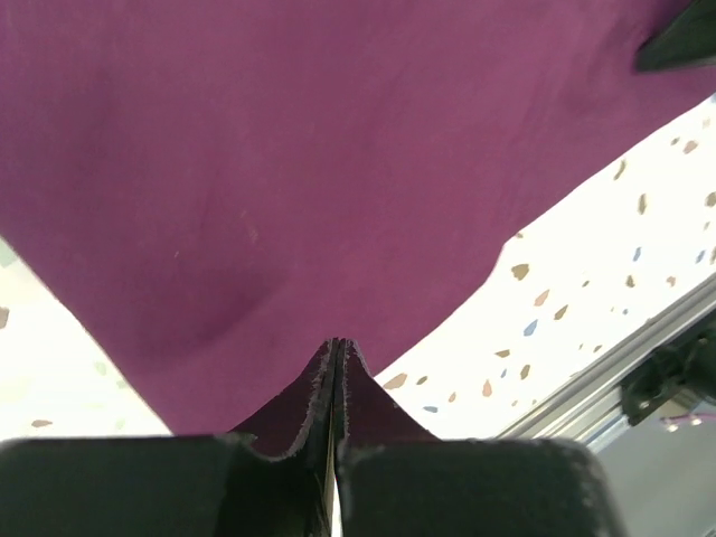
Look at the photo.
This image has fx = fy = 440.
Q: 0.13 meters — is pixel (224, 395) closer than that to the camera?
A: no
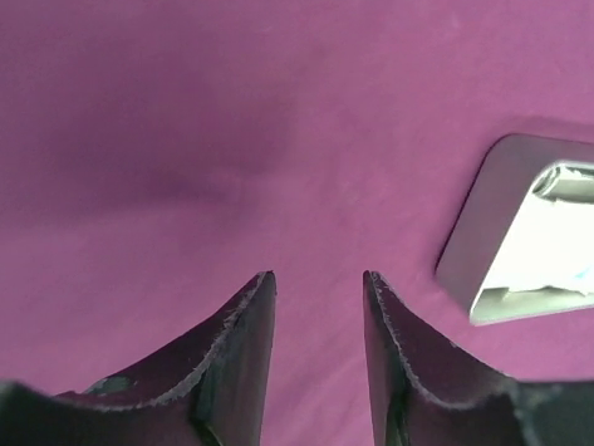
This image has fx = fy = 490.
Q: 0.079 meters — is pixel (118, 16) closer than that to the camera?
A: no
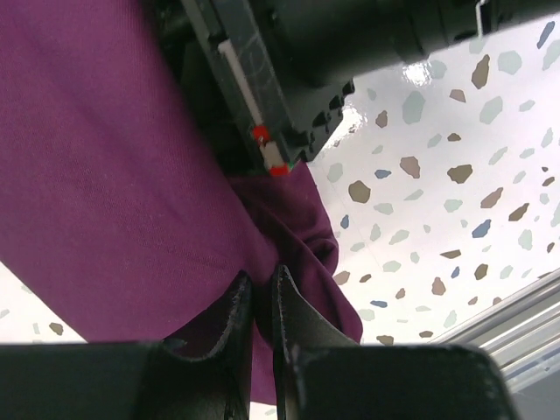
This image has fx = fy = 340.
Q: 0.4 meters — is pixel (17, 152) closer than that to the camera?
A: yes
